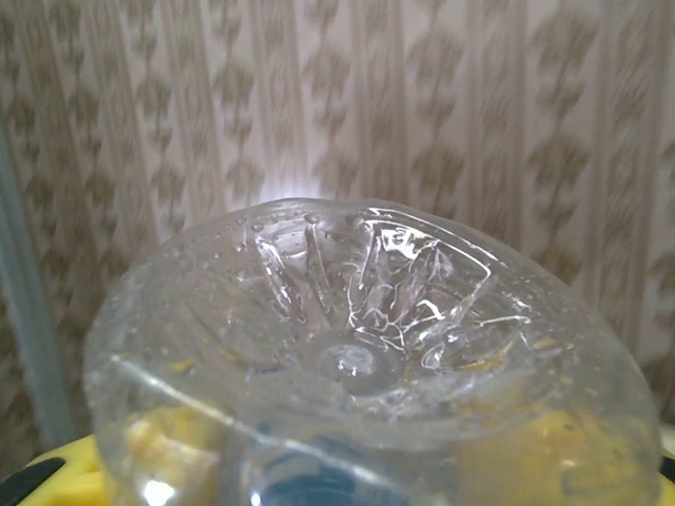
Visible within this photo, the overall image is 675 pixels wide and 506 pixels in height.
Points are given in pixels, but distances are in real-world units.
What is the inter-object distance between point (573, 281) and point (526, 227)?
9.1 cm

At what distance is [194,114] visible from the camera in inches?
24.27

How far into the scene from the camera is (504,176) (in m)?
0.512

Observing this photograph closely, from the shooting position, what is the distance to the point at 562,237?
0.508 meters

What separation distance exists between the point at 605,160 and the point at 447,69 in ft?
0.705

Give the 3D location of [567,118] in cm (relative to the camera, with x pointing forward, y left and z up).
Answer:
(47.6, -26.5, 15.7)

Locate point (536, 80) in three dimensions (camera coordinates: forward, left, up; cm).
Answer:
(47.6, -22.9, 20.1)

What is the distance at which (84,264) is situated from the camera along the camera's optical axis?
758 millimetres

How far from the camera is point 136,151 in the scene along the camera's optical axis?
664 millimetres

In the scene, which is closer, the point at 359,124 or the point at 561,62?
the point at 561,62

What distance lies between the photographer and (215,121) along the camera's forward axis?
609mm

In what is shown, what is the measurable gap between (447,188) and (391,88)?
147mm

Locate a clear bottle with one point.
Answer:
(359, 359)

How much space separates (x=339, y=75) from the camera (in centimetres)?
54.1

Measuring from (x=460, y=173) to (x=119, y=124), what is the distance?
539 mm

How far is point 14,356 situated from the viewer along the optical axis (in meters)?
0.791

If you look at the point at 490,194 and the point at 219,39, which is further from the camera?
the point at 219,39

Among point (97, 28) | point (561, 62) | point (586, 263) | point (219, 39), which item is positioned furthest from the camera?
point (97, 28)
